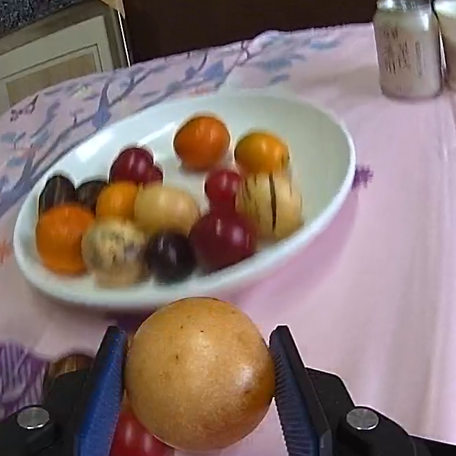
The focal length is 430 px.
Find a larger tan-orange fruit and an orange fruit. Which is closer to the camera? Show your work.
Larger tan-orange fruit: pixel (198, 368), depth ~ 10.1 cm
Orange fruit: pixel (203, 139), depth ~ 32.9 cm
Comparison: 10.1 < 32.9
Closer: larger tan-orange fruit
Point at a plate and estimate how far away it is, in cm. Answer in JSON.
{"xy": [322, 153], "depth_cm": 30.1}
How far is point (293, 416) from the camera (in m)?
0.087
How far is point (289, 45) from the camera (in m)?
0.534
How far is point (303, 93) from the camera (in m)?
0.421
